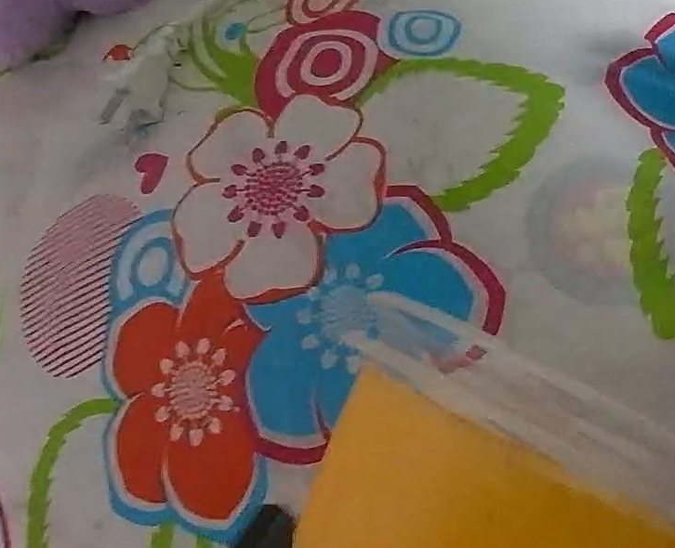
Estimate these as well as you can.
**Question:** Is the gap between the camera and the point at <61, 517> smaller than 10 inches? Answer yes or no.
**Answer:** Yes

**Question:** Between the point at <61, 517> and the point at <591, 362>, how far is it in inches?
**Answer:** 6.3 inches

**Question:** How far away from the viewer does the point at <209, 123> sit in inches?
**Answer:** 7.8 inches

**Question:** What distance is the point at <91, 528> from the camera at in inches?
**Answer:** 5.8 inches

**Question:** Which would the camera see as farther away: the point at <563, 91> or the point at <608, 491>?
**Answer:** The point at <563, 91>

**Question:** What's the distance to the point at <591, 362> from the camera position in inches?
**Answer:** 5.1 inches

